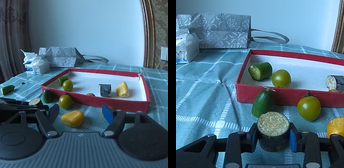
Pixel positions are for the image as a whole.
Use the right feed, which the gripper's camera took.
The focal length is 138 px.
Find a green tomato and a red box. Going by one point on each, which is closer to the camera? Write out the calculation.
Green tomato: at (281, 78), depth ~ 24.1 cm
Red box: at (329, 101), depth ~ 21.8 cm
Comparison: 21.8 < 24.1
Answer: red box
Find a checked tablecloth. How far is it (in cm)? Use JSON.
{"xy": [188, 99], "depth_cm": 20.7}
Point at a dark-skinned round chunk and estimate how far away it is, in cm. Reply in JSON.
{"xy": [273, 132], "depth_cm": 12.7}
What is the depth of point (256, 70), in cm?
26.4
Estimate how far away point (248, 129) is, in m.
0.17
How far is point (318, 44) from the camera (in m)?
0.73
